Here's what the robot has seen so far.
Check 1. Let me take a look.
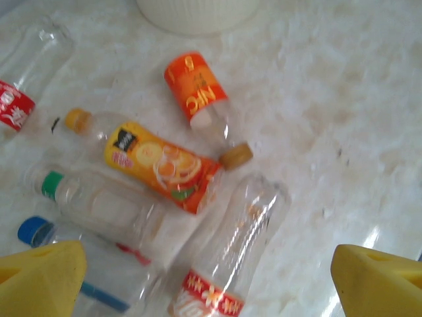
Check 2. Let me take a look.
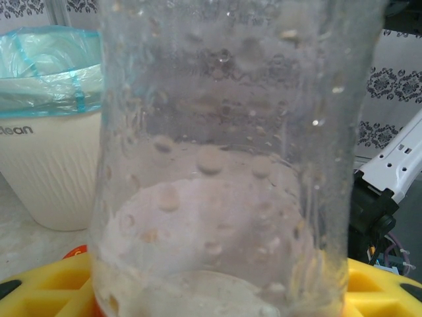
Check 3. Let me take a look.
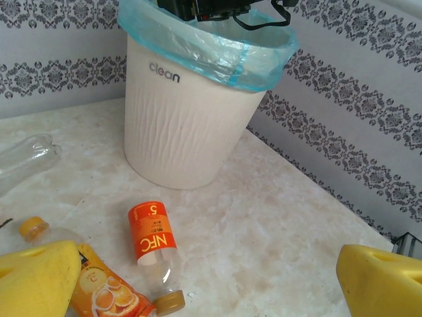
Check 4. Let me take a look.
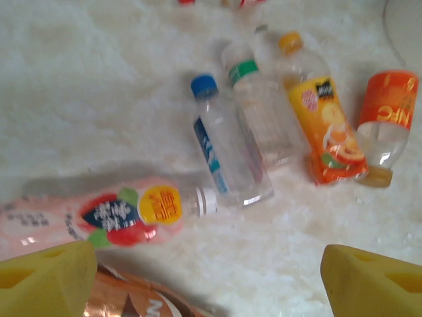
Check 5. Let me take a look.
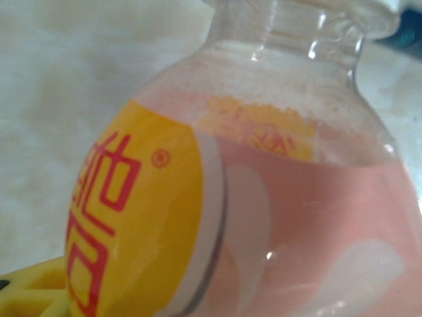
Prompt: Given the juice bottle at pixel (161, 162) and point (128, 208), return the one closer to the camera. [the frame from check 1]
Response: The juice bottle at pixel (161, 162) and point (128, 208) differ in depth, and the closer of them is the juice bottle at pixel (161, 162).

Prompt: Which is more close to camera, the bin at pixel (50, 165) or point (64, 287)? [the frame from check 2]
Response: Of the bin at pixel (50, 165) and point (64, 287), nearest the camera position is point (64, 287).

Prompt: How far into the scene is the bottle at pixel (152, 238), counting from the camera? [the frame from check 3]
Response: The bottle at pixel (152, 238) sits 14.0 inches from the camera.

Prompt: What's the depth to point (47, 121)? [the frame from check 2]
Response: From where the picture was taken, point (47, 121) is about 13.2 inches away.

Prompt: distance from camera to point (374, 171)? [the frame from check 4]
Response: Point (374, 171) lies at roughly 12.4 inches from the camera.

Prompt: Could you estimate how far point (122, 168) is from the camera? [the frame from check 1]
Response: Measured from the camera, point (122, 168) is 11.4 inches away.

